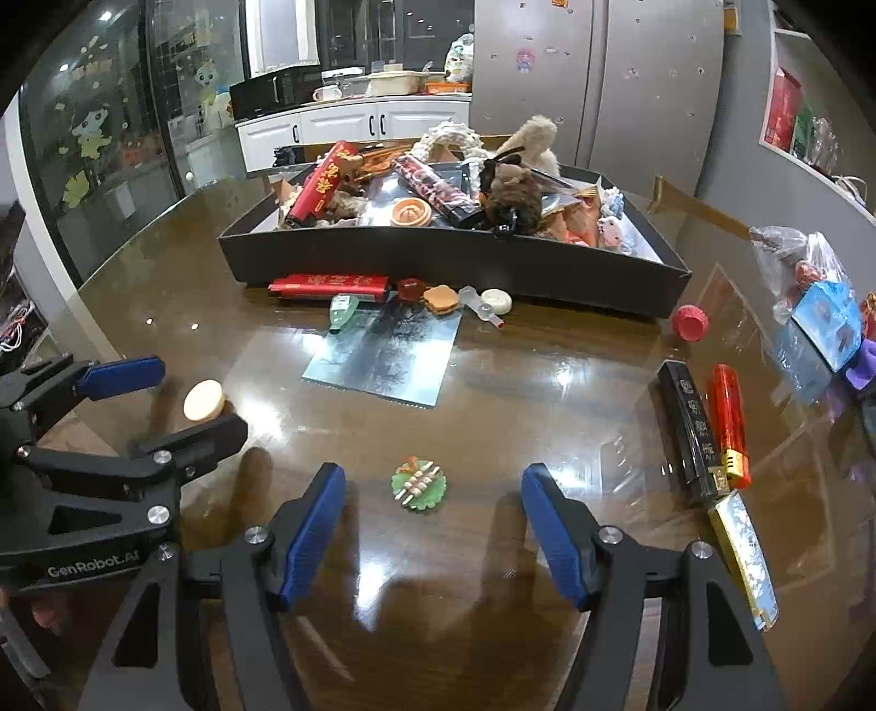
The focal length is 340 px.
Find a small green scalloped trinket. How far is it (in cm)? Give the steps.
Position in the image: (418, 483)
Edges: (391, 478), (446, 492)
Size in the image = sqrt((446 - 391)^2 + (492 - 478)^2) = 57 px
Physical size: about 2.2 cm
Depth = focal length * physical size / size in the image = 340 * 2.2 / 57 = 13.1 cm
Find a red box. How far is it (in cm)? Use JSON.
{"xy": [328, 285], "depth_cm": 18.9}
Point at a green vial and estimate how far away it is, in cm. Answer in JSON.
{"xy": [344, 310], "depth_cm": 17.9}
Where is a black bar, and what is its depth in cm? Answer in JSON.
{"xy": [691, 424], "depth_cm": 12.6}
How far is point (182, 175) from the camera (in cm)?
123.5
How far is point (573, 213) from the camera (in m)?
0.21
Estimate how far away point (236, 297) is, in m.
0.21
